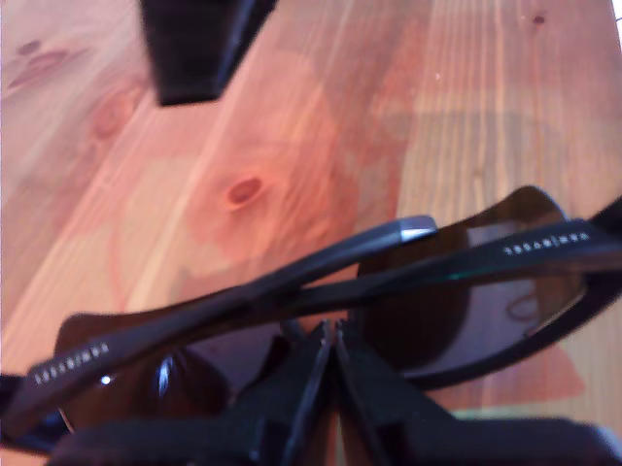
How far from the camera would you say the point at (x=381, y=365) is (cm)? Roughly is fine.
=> 10
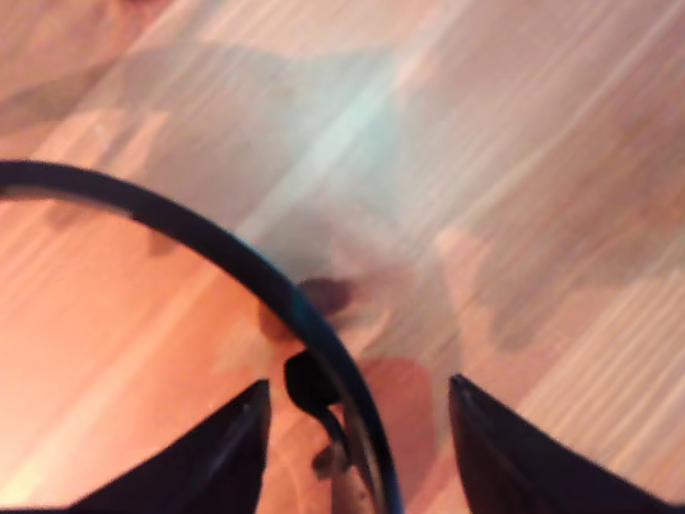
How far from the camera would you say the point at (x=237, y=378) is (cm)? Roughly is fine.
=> 15
